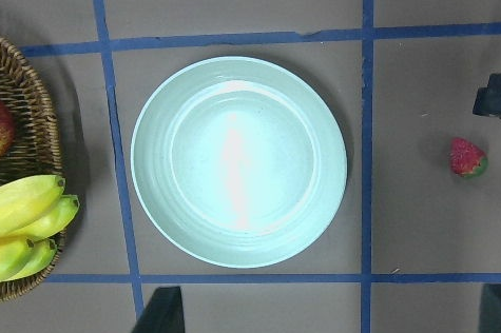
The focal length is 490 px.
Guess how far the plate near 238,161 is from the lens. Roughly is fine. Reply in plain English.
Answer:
464 millimetres.
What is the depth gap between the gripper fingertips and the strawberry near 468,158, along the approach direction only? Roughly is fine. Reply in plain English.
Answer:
It's 278 millimetres.
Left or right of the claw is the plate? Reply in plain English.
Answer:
Looks like left.
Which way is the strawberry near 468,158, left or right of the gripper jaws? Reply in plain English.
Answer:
Going by the photo, right.
